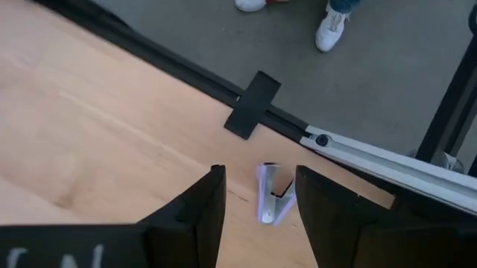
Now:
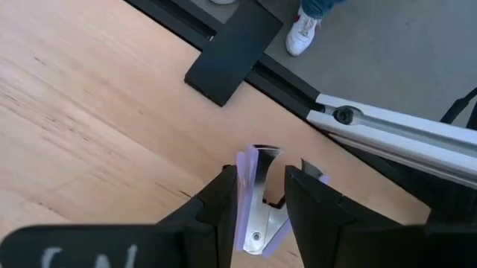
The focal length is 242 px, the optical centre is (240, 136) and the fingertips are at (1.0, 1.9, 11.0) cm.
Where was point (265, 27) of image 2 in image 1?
[270, 88]
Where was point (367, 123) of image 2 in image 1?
[336, 145]
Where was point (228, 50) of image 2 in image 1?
[248, 106]
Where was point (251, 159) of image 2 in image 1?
[263, 171]
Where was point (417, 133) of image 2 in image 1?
[369, 154]
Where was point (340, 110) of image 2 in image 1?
[319, 137]
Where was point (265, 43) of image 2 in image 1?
[270, 98]
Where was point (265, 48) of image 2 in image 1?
[270, 101]
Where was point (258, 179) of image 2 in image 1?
[267, 182]
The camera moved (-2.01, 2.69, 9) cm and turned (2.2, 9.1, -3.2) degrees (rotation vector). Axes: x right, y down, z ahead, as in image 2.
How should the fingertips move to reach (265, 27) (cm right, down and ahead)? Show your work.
Same point in image 1: (270, 88)
Lens distortion: small
With the camera's turn undone = (270, 88) rotated by (-2.2, -9.1, 3.2) degrees = (234, 99)
Disparity in y = 99 − 27 = 72 px
Pixels from centre = 99 − 136 = -37 px
Depth = (focal length × move down − pixels from centre × move ahead) / disparity = (242 × 2.69 − (-37) × 9) / 72 = (650.98 − (-333)) / 72 = 983.98 / 72 = 13.7 cm
Right of the camera = (x − centre x) × depth / focal length = (265 − 240) × 13.7 / 242 = 1.4 cm
Down from the camera = (y − centre y) × depth / focal length = (27 − 136) × 13.7 / 242 = -6.2 cm
From the fingertips = (right, down, depth) − fingertips = (1.4, -6.2, 13.7) − (1.0, 1.9, 11.0) = (0.4, -8.1, 2.7) cm
Would closing now pinch that exact spot? no
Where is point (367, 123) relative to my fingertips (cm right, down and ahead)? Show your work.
Same point in image 1: (336, 145)
Lens distortion: small
With the camera's turn undone = (336, 145) rotated by (-2.2, -9.1, 3.2) degrees = (293, 158)
Disparity in x = 293 − 367 = -74 px
Pixels from centre = 293 − 240 = 53 px
Depth = (focal length × move right − pixels from centre × move ahead) / disparity = (242 × (-2.01) − 53 × 9) / (-74) = (-486.42 − 477) / (-74) = -963.42 / (-74) = 13.0 cm
Right of the camera = (x − centre x) × depth / focal length = (367 − 240) × 13.0 / 242 = 6.8 cm
Down from the camera = (y − centre y) × depth / focal length = (123 − 136) × 13.0 / 242 = -0.7 cm
From the fingertips = (right, down, depth) − fingertips = (6.8, -0.7, 13.0) − (1.0, 1.9, 11.0) = (5.8, -2.6, 2.0) cm
Would closing now pinch that exact spot? no
